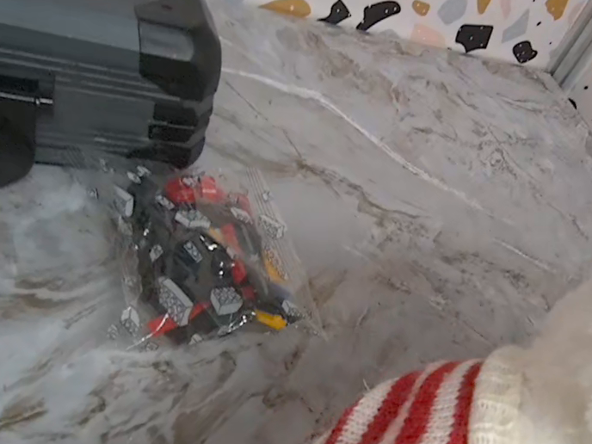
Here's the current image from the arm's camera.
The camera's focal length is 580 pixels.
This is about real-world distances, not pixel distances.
As the crow flies, point x=526, y=200 to point x=457, y=373 is 456 mm.
The z-distance from the camera to point x=200, y=295 is 320 mm.
Along the camera's viewing axis, point x=545, y=89 is 766 mm out.
Of the two, point x=261, y=417 and point x=487, y=428, the farther is point x=261, y=417.
In camera coordinates, point x=526, y=200 has a depth of 570 mm.
Point x=553, y=164 sits 642 mm from the camera.
Point x=487, y=428 and point x=553, y=164 are 571 mm apart.
